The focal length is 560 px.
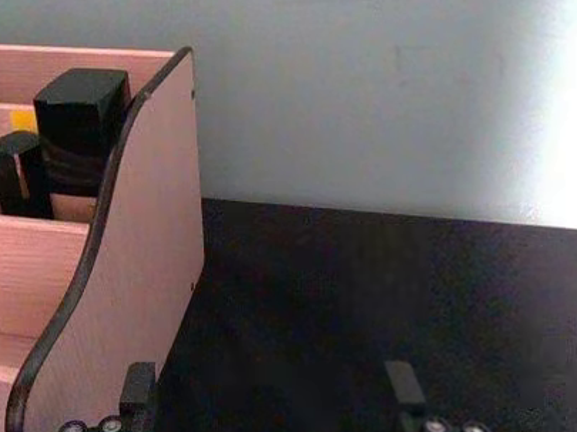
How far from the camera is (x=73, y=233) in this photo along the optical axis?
19.8 cm

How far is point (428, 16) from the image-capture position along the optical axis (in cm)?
34.5

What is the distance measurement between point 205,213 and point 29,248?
200mm

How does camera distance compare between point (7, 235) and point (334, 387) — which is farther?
point (334, 387)

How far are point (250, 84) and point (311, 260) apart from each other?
12.6 centimetres

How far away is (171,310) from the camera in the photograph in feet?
0.945

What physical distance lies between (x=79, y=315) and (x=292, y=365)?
13.3 cm

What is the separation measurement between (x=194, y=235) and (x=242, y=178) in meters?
0.111

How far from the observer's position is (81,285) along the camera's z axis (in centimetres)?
18.0

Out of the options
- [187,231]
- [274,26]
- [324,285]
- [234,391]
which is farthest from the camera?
[274,26]

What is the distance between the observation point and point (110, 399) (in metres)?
0.213

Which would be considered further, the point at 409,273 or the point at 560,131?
the point at 560,131

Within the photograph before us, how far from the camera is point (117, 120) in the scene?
0.707 feet

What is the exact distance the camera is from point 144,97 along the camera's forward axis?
22.1cm

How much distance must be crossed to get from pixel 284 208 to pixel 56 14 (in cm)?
20.8

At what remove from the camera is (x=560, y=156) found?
382mm

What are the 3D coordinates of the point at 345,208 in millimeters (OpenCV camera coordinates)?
(42, -6, 423)

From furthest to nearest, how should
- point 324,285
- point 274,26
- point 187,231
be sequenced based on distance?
point 274,26 → point 324,285 → point 187,231

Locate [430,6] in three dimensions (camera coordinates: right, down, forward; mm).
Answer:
(85, -126, 341)

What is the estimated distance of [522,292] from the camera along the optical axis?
0.336 meters

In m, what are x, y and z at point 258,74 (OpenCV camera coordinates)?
(-0.021, -0.095, 0.376)

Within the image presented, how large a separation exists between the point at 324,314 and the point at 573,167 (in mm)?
202

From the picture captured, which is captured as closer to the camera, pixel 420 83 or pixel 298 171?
pixel 420 83
